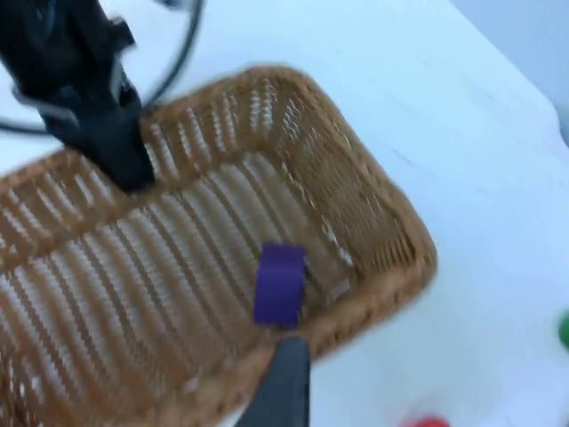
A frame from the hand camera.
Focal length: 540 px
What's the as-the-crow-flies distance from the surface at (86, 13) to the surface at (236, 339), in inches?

10.6 inches.

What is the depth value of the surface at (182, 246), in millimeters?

487 millimeters.

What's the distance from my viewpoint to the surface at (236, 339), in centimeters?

45.4 centimeters.

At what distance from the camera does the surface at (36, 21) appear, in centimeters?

28.6 centimeters.

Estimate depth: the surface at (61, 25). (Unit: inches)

11.6 inches.

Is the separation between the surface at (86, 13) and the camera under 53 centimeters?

Yep.

